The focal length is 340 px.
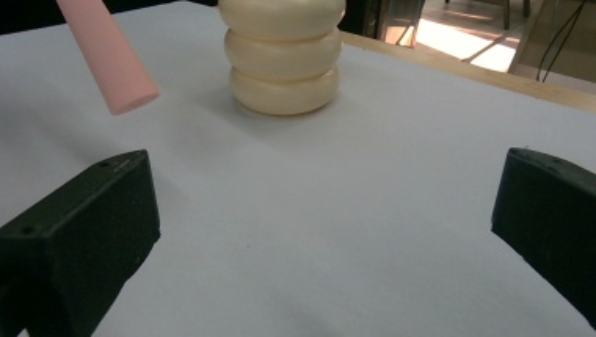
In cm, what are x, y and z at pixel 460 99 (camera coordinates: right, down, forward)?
(15.7, -6.7, 32.7)

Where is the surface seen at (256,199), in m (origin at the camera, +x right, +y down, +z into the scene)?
(-0.026, 0.020, 0.218)

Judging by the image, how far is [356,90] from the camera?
34.2 cm

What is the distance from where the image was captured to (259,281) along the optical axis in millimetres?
172

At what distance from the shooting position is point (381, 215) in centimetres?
20.7

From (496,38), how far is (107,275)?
318.9 cm

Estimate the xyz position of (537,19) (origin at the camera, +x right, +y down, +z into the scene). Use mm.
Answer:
(858, -535, 1205)

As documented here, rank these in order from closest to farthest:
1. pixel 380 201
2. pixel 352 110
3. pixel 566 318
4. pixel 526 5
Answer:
pixel 566 318
pixel 380 201
pixel 352 110
pixel 526 5

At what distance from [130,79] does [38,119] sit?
0.169 m

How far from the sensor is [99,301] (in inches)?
2.61

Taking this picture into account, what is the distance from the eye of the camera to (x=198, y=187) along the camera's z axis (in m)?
0.229

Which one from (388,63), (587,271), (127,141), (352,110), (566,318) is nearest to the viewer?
(587,271)

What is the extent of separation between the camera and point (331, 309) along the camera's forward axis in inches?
6.29

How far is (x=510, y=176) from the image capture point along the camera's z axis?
0.085 m

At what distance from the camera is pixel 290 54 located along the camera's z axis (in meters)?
0.264

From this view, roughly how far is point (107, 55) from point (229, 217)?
11.7cm

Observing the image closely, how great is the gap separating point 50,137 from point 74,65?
16.1cm

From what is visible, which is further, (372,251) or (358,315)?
(372,251)

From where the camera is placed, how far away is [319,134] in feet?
0.918

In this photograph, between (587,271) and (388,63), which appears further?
(388,63)

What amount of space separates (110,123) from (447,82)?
330 millimetres

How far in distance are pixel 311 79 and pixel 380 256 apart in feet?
0.530

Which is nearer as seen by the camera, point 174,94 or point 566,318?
point 566,318
